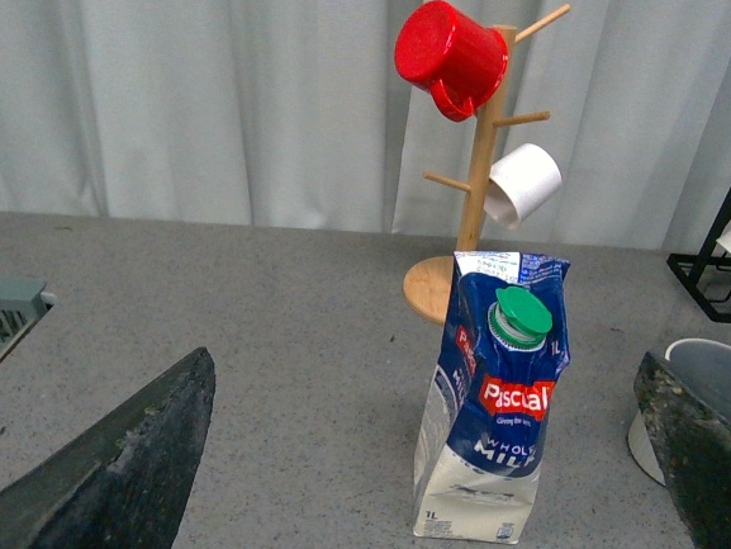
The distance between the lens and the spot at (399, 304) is 22.8 in.
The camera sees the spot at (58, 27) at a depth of 23.7 in.
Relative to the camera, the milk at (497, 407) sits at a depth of 9.9 in.
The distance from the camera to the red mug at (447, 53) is 15.2 in.
